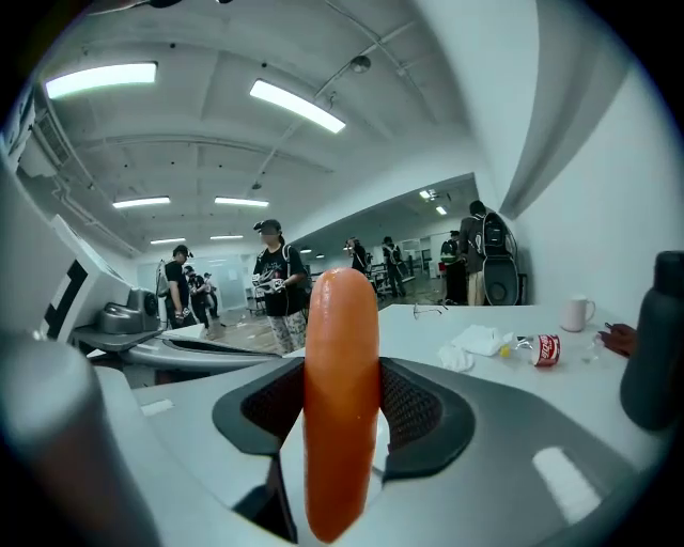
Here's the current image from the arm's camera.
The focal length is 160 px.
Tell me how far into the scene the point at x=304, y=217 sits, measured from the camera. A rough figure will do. Roughly 4.3 metres.
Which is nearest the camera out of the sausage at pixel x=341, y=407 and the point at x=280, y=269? The sausage at pixel x=341, y=407.
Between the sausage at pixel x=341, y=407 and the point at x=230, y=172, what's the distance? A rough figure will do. Roughly 4.4 metres.
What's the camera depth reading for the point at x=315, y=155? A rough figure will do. Roughly 2.7 metres.
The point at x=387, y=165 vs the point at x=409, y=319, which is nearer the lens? The point at x=409, y=319.
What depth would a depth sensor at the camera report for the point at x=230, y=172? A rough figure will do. Roughly 2.8 metres.
